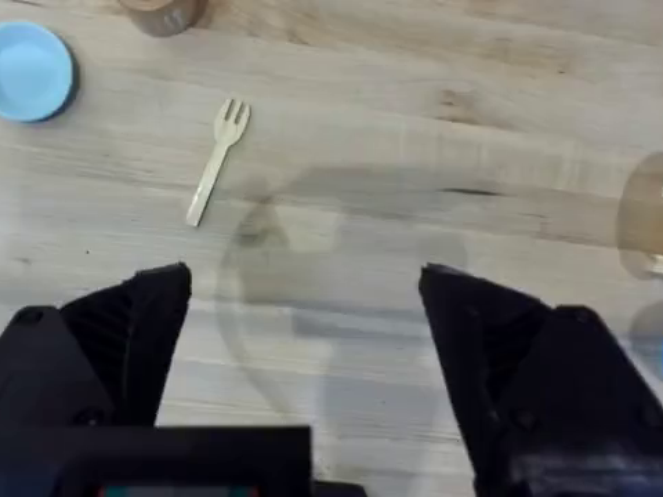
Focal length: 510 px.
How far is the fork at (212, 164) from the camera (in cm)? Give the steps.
Actual size: about 11.5 cm
Endpoints: (187, 224), (241, 99)
Apparent size = sqrt((241 - 187)^2 + (224 - 99)^2) = 136 px
Depth = focal length * actual size / apparent size = 510 * 11.5 / 136 = 43.1 cm
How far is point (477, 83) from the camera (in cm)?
43.9
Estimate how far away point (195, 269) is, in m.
0.44
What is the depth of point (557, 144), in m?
0.45
